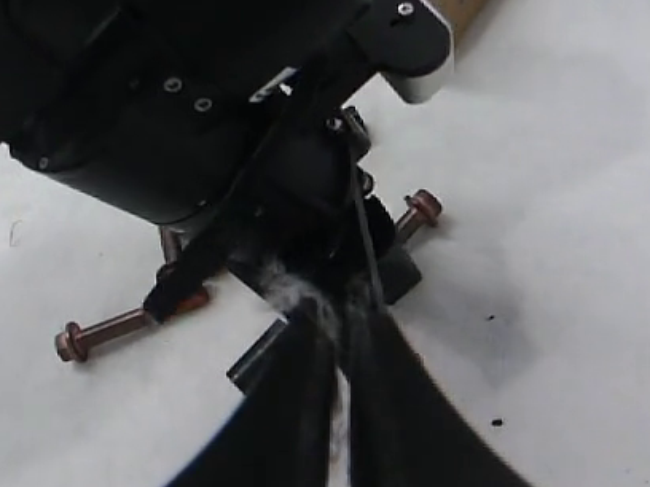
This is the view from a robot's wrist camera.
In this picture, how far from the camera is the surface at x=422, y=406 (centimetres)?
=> 9.1 cm
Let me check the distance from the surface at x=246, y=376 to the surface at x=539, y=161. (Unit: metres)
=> 0.173 m
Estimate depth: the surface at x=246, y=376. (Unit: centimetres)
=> 35.5 cm
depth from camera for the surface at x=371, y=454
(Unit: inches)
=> 3.6 in
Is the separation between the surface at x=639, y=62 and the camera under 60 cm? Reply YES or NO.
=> YES
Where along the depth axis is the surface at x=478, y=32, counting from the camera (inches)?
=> 17.0 in
